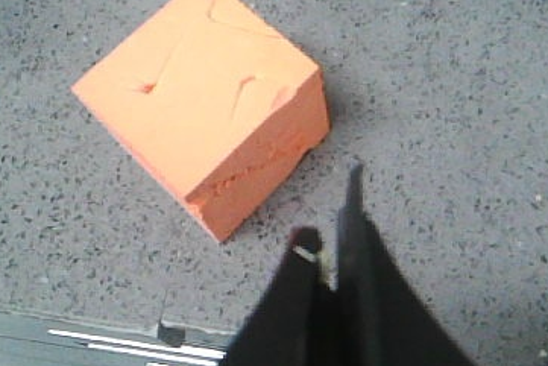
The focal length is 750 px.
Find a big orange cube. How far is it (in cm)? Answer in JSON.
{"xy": [207, 94], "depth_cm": 25.1}
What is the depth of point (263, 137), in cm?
25.4
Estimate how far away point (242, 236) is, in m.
0.289
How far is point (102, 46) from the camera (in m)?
0.333
